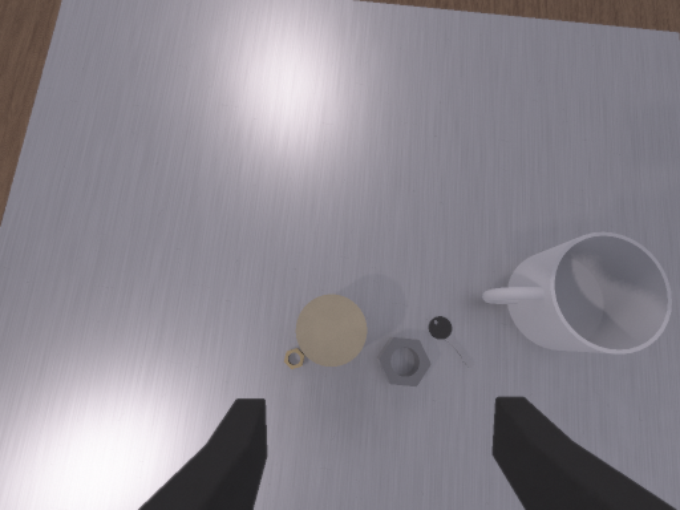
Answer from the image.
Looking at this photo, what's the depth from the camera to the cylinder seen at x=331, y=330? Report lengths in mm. about 302 millimeters
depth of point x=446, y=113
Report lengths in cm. about 40.6 centimeters
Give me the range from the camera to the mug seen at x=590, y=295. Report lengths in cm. about 36.8 centimeters
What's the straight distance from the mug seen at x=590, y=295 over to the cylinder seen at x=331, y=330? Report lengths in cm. about 24.7 centimeters
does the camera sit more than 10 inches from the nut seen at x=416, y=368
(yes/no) yes
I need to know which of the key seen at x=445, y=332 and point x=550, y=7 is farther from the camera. point x=550, y=7
